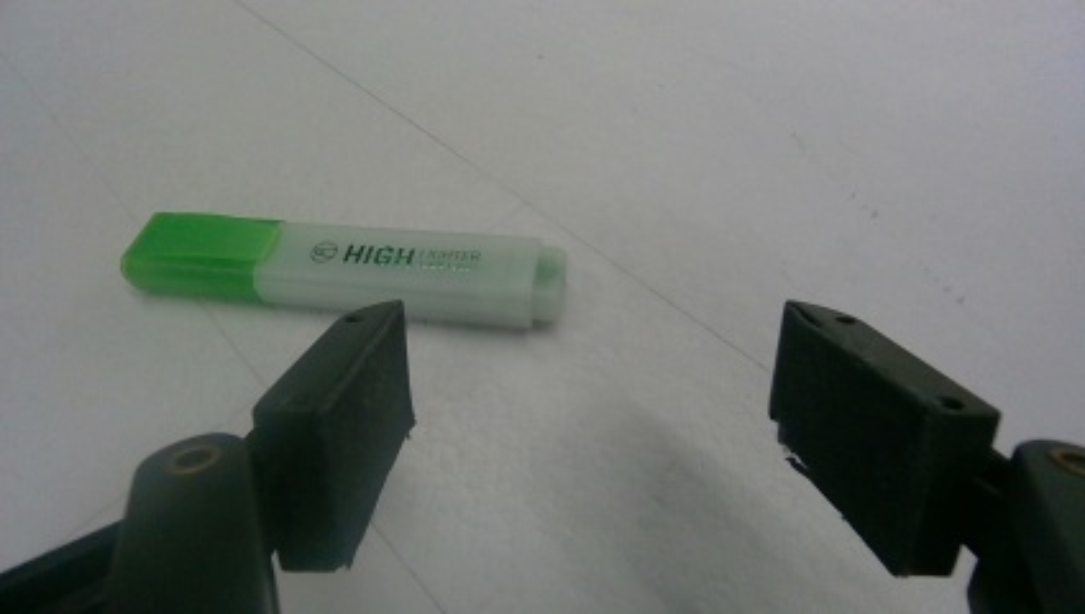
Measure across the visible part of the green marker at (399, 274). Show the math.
Actual span ≈ 12.2 cm
Edge pixels: (124, 253), (563, 287)
Span in the image = sqrt((563 - 124)^2 + (287 - 253)^2) = 440 px
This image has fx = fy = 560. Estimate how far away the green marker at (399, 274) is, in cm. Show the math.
Depth = focal length * actual span / span in the image = 560 * 12.2 / 440 = 15.5 cm
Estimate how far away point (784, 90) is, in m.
0.21
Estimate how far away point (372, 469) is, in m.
0.08
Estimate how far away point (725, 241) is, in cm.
17.1
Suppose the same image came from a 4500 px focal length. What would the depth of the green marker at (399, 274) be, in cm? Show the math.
Depth = focal length * actual span / span in the image = 4500 * 12.2 / 440 = 124.8 cm
